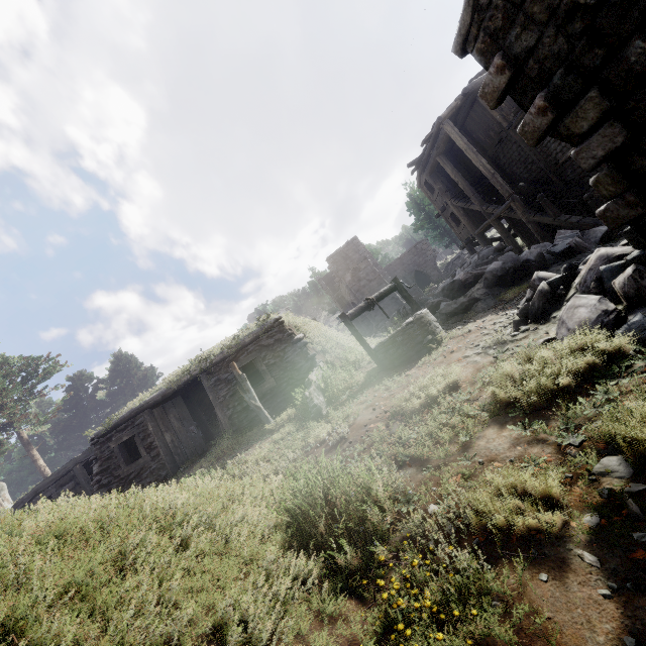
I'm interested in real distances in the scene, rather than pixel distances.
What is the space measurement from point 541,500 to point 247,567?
2485mm

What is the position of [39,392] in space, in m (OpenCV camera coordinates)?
(-23.30, 5.69, 26.58)

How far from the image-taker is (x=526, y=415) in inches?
146

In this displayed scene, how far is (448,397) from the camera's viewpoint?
5109 mm

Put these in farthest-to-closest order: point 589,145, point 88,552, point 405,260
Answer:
point 405,260
point 589,145
point 88,552

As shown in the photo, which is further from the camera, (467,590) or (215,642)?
(467,590)

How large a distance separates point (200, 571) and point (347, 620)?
1.20 meters

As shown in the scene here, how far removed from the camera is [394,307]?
2650 centimetres

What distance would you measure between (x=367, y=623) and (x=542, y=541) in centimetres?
144

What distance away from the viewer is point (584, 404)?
3.21 m

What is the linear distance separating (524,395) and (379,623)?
2834 mm

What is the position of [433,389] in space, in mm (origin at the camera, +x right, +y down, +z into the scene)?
(1735, 1038, 5070)

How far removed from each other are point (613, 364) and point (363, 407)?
13.3ft

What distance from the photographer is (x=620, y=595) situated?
185cm

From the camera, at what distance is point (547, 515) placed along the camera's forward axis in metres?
2.34

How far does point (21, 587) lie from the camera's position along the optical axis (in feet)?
6.39

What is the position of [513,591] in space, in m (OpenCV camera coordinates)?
(1.26, 1.78, 2.14)

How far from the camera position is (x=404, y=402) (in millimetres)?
5188

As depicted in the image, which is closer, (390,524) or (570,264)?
(390,524)

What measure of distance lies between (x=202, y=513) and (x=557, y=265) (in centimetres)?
1006

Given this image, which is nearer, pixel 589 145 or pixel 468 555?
pixel 468 555

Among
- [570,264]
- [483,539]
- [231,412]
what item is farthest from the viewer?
[231,412]

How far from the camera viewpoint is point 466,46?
15.9 feet
